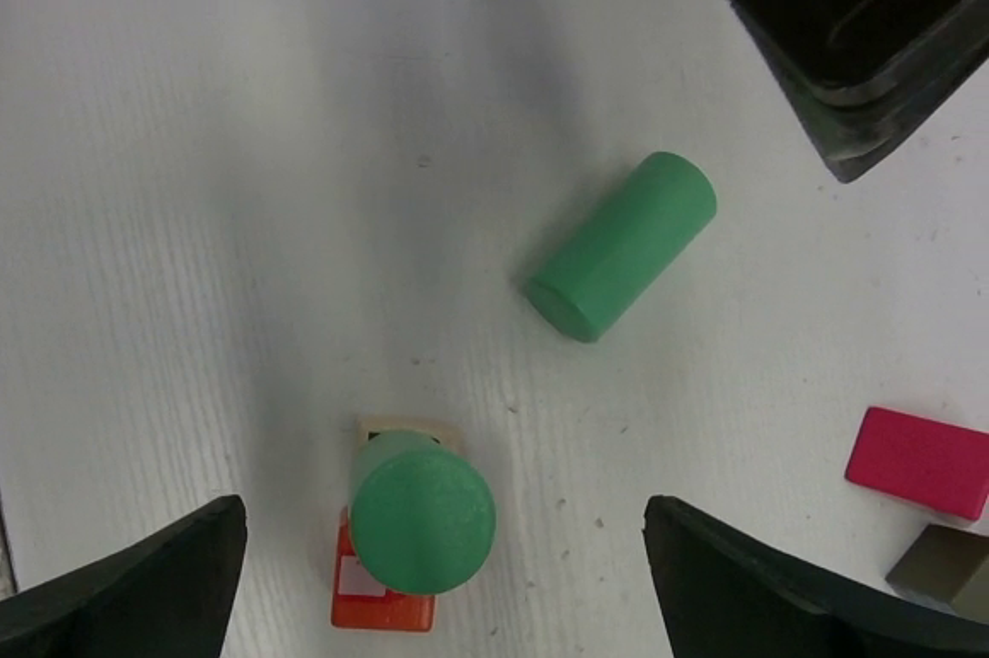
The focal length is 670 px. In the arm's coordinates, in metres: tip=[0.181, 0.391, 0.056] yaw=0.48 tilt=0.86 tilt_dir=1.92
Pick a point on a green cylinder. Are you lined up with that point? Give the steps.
Green cylinder: pixel (638, 232)
Spot straight below the gripper: (450, 495)
Gap right in the picture ≈ 0.063 m
Gap up in the picture ≈ 0.071 m
Picture right, in the arm's axes = (cos(yaw), sin(yaw)) = (cos(0.48), sin(0.48)) = (0.887, 0.462)
Picture up, in the arm's axes = (-sin(yaw), cos(yaw)) = (-0.462, 0.887)
Move = gap right · picture right + gap up · picture up = 0.063 · (0.887, 0.462) + 0.071 · (-0.462, 0.887) = (0.023, 0.092) m
Target = tip + move = (0.181, 0.391) + (0.023, 0.092) = (0.204, 0.483) m
Length of the move = √(0.023² + 0.092²) = 0.095 m
Lined up (within 0.02 m)? 0.095 ≥ 0.02, so no
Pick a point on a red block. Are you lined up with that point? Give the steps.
Red block: pixel (926, 462)
Spot straight below the gripper: (450, 495)
Gap right in the picture ≈ 0.174 m
Gap up in the picture ≈ -0.001 m
Picture right, in the arm's axes = (cos(yaw), sin(yaw)) = (cos(0.48), sin(0.48)) = (0.887, 0.462)
Picture up, in the arm's axes = (-sin(yaw), cos(yaw)) = (-0.462, 0.887)
Move = gap right · picture right + gap up · picture up = 0.174 · (0.887, 0.462) + (-0.001) · (-0.462, 0.887) = (0.155, 0.080) m
Target = tip + move = (0.181, 0.391) + (0.155, 0.080) = (0.336, 0.471) m
Length of the move = √(0.155² + 0.080²) = 0.174 m
Lined up (within 0.02 m)? 0.174 ≥ 0.02, so no
